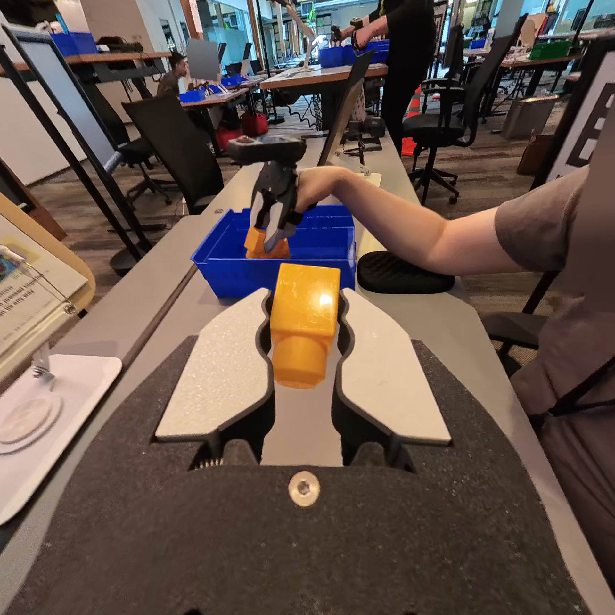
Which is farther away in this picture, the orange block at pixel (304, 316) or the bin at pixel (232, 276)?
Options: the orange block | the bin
the bin
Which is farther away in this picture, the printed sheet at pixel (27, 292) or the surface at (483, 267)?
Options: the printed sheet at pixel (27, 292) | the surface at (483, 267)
the surface at (483, 267)
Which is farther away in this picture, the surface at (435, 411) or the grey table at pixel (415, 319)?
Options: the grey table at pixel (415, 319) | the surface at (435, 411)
the grey table at pixel (415, 319)
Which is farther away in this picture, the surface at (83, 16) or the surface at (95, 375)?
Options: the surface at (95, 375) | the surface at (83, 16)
the surface at (83, 16)
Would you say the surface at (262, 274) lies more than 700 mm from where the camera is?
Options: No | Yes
No
